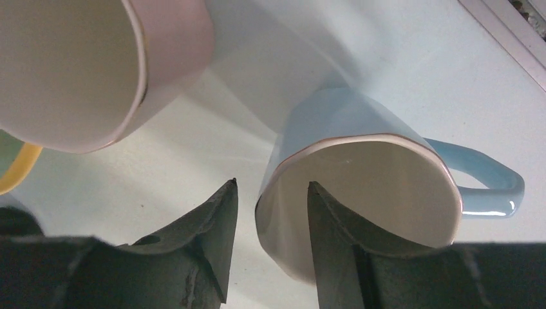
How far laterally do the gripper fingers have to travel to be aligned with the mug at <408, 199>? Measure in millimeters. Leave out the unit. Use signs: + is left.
-69
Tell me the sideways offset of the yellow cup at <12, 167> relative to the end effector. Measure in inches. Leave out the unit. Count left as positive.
6.8
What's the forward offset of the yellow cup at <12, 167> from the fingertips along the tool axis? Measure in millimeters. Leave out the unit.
28
